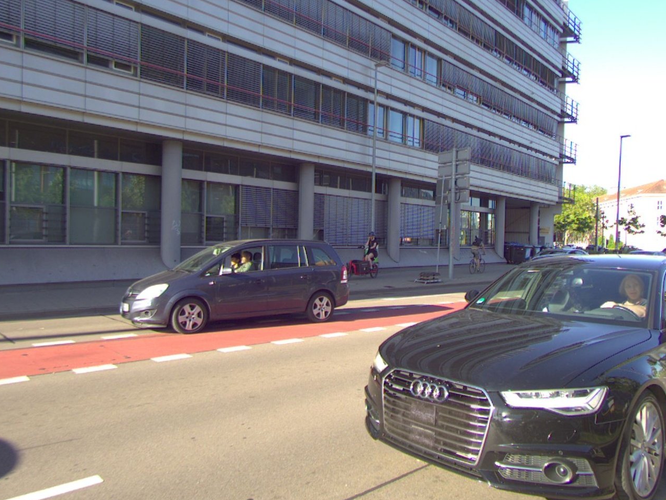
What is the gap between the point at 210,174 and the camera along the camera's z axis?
17.8 meters

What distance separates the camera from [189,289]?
889 centimetres

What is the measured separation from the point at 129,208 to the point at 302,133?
270 inches

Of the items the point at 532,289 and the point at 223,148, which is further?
the point at 223,148

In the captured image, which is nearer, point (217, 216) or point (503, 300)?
point (503, 300)

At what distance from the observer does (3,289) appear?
41.6ft

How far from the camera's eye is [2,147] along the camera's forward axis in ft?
43.2

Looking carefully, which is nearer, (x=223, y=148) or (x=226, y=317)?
(x=226, y=317)

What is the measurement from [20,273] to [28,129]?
3.77 meters

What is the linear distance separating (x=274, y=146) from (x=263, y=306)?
1001 centimetres

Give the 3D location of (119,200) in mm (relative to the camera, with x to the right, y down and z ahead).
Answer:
(-6430, -1435, 15537)

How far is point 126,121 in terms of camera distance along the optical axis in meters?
14.5

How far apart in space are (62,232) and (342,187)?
11726 mm

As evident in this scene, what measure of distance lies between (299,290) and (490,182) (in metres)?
23.6

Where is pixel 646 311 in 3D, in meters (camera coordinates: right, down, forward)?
(2.34, 0.44, 3.94)

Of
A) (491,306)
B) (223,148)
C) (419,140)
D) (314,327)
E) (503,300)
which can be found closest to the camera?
(491,306)

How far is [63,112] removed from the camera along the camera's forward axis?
43.7 ft

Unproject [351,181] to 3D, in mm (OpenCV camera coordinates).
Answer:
(833, -3008, 23701)

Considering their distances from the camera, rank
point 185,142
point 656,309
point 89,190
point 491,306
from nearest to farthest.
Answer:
point 656,309, point 491,306, point 89,190, point 185,142

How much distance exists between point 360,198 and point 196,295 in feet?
51.2

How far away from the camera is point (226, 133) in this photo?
665 inches

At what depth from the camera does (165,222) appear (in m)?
16.1

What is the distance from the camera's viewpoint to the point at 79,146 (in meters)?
14.8
